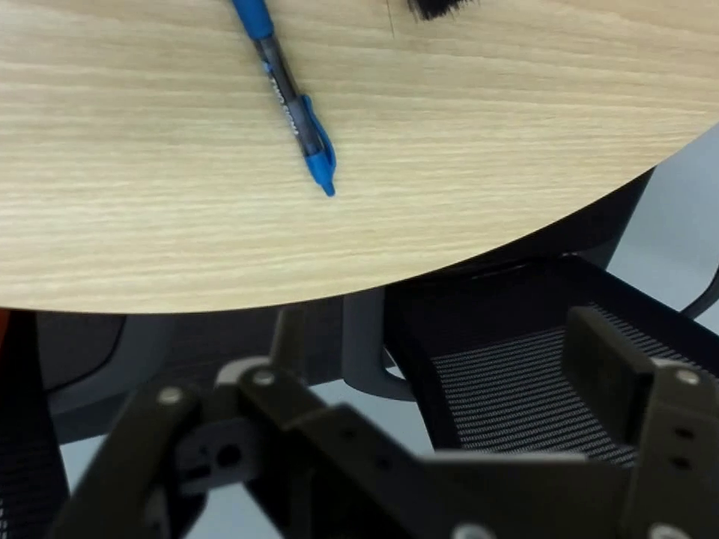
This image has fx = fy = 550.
**Distance of the spot at pixel column 62, row 177 relative to the spot at pixel column 556, row 198?
(1) 17.7 cm
(2) 94.6 cm
(3) 54.1 cm
(4) 31.0 cm**
(4) 31.0 cm

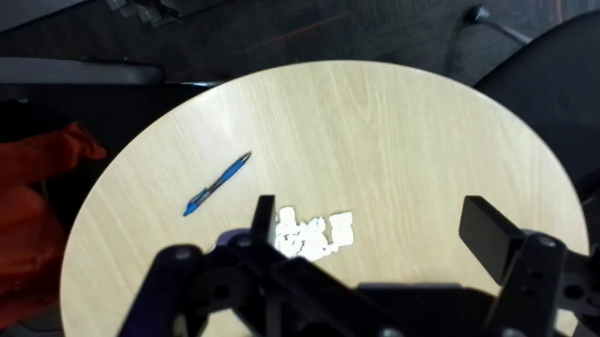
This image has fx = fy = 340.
**Distance of the spot at pixel column 422, row 294 relative to the pen near column 217, row 184?
(1) 87.2 cm
(2) 25.2 cm
(3) 13.5 cm
(4) 46.8 cm**
(4) 46.8 cm

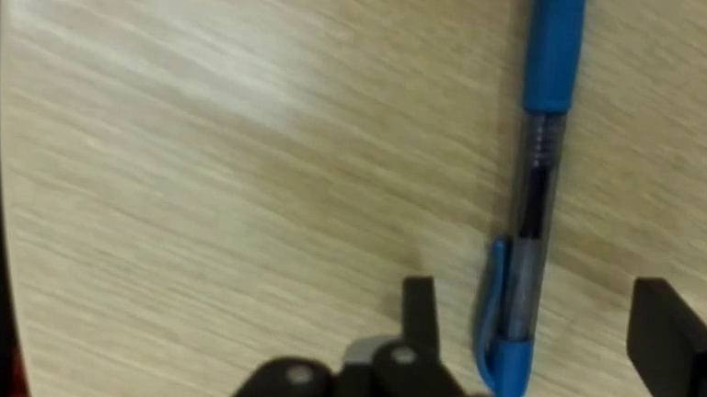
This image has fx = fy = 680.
**Distance of the table near column 228, row 188 relative to the spot at pixel column 571, row 156?
(1) 9.2 cm
(2) 41.2 cm
(3) 19.5 cm**
(1) 9.2 cm

